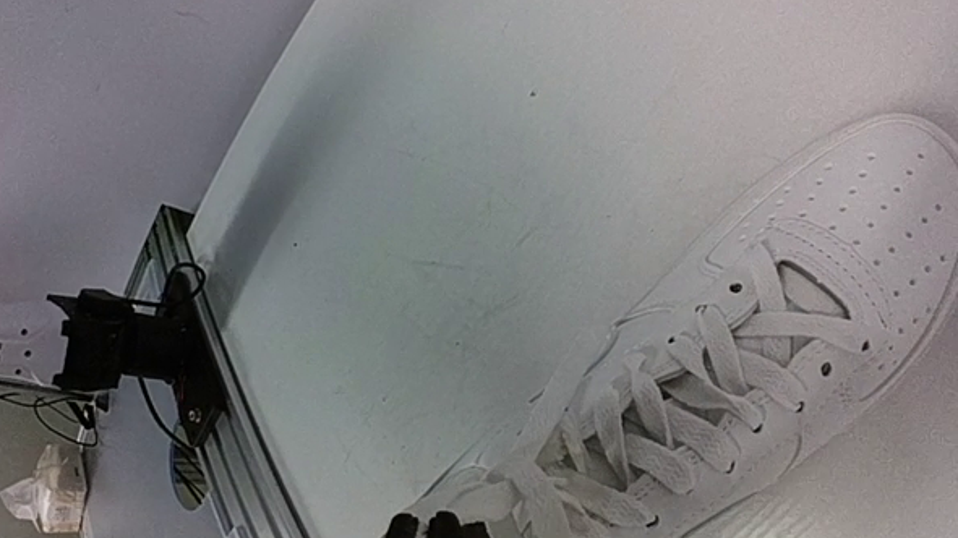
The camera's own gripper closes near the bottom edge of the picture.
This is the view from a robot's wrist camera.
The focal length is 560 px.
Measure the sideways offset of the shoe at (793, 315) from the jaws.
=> 101 mm to the right
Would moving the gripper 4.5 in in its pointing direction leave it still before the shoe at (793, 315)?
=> No
